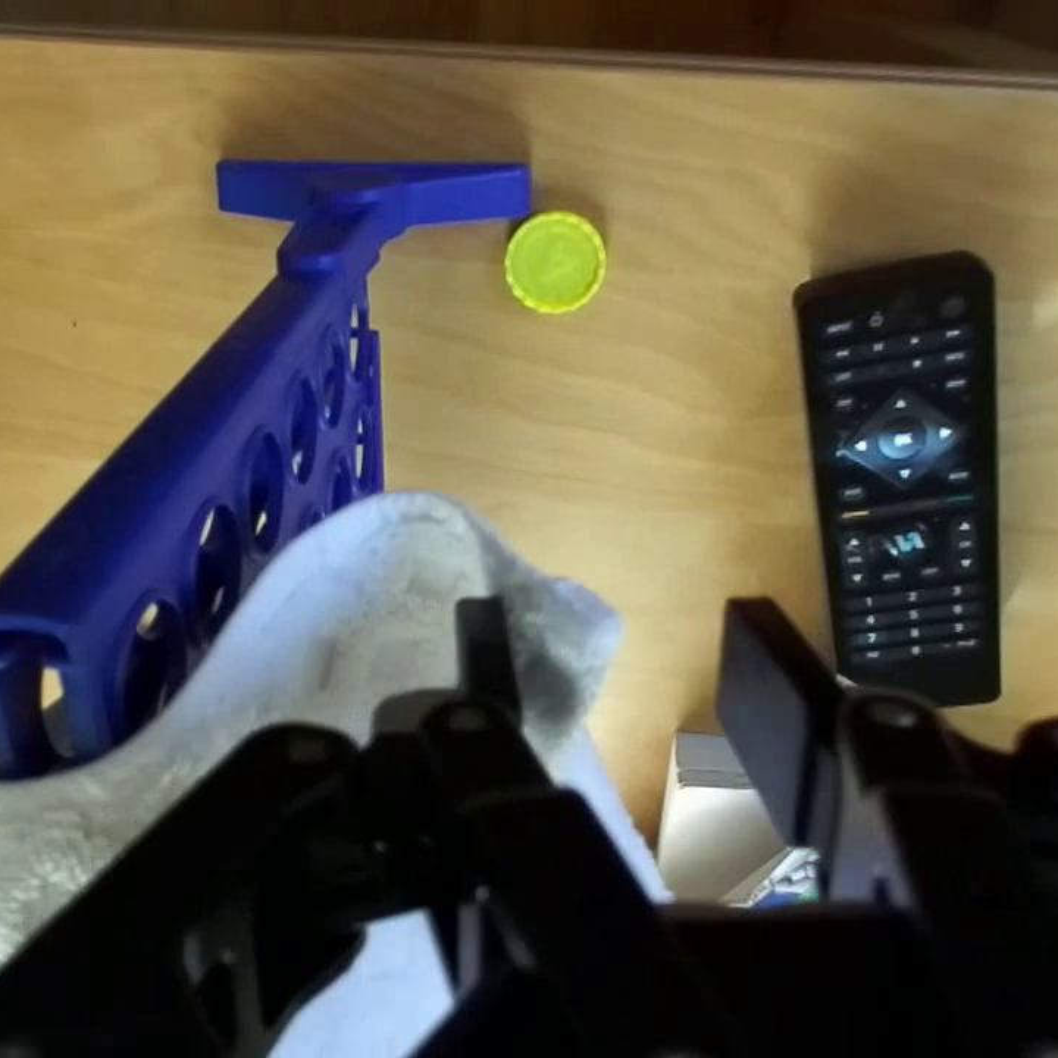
I need the width of the yellow disc at pixel <553, 254>. Use inches. Number only. -> 1.3
Which one's nearer, the blue rack or the yellow disc at pixel <553, 254>? -> blue rack
